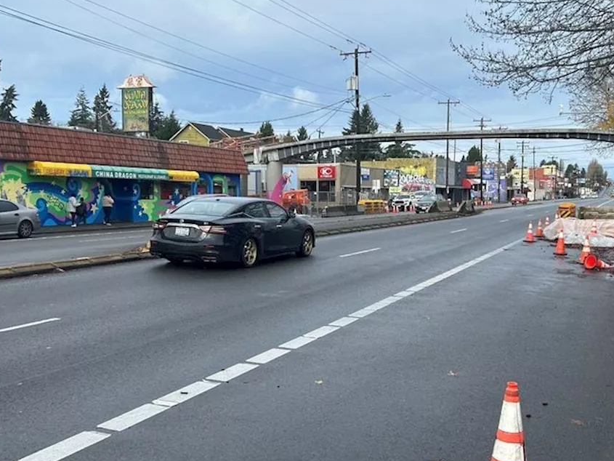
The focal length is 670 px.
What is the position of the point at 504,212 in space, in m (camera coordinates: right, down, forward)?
(16.26, -1.47, 54.20)

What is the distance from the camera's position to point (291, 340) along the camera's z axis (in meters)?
7.30

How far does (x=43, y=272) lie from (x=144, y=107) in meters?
34.9

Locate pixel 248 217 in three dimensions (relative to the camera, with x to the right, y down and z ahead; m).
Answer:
(-1.17, -0.26, 13.57)

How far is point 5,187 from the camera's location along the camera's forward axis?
27.8m

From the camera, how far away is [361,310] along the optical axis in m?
9.17

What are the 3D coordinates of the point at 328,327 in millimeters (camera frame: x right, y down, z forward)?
(264, 1155, 7994)

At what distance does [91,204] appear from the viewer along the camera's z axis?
1270 inches

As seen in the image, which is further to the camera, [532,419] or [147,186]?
[147,186]

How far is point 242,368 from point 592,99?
118 ft

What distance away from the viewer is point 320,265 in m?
14.1

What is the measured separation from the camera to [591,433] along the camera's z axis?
183 inches

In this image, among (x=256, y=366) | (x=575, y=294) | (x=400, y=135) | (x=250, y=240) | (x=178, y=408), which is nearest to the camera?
(x=178, y=408)

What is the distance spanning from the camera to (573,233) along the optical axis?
21218 mm

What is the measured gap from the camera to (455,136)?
69806 mm

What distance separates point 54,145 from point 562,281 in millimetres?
23803

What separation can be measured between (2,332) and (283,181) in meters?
55.1

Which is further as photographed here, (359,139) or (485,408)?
(359,139)

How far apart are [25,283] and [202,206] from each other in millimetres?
3690

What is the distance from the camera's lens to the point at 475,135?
67381 millimetres

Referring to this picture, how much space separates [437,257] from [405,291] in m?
5.89

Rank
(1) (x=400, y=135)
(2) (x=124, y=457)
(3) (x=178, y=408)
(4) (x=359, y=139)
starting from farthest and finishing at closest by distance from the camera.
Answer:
(1) (x=400, y=135) > (4) (x=359, y=139) > (3) (x=178, y=408) > (2) (x=124, y=457)

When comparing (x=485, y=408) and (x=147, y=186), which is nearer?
(x=485, y=408)
